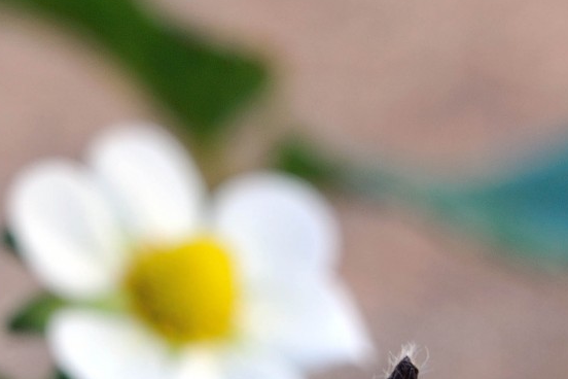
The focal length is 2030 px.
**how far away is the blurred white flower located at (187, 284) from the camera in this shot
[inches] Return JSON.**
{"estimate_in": 5.3}

